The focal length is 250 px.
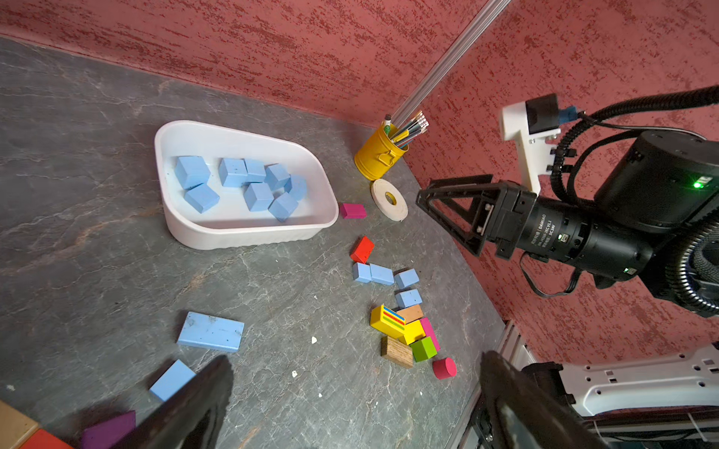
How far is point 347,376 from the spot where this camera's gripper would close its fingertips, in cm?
30.9

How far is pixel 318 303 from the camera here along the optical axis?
1.288 ft

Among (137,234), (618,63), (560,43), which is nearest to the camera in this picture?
(137,234)

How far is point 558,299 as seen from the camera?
693 millimetres

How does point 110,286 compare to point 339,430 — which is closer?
point 110,286

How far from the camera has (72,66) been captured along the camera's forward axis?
1.120ft

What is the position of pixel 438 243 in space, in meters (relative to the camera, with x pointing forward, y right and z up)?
(0.744, 0.242, -0.057)

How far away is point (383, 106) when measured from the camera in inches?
33.18

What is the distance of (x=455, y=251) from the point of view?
778 mm

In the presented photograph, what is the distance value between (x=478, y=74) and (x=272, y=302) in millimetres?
812

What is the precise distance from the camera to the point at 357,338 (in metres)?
0.406

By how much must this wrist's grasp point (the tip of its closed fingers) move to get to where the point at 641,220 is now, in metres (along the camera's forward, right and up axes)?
(0.110, 0.232, 0.052)

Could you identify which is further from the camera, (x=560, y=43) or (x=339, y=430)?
(x=560, y=43)

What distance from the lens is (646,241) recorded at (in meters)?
0.222

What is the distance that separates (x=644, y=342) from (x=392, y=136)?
0.757m

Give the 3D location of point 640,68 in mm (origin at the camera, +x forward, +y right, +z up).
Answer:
(547, 617, 314)

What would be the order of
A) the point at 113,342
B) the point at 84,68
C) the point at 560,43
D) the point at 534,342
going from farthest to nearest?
1. the point at 534,342
2. the point at 560,43
3. the point at 84,68
4. the point at 113,342

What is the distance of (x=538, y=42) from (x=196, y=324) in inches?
36.38

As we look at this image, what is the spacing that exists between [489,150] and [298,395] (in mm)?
764

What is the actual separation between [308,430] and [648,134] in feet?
1.397

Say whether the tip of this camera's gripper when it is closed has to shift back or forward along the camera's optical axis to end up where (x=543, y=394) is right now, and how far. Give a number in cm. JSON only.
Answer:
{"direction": "back", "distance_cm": 2.3}

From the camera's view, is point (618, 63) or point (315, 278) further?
point (618, 63)

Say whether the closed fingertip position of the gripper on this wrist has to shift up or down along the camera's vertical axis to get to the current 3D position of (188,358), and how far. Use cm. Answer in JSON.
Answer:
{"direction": "down", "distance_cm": 8.3}

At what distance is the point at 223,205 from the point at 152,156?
0.108 metres

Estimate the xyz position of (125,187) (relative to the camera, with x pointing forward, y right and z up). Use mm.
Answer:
(306, -281, 40)

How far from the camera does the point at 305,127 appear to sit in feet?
2.025

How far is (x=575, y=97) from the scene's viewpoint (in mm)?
621
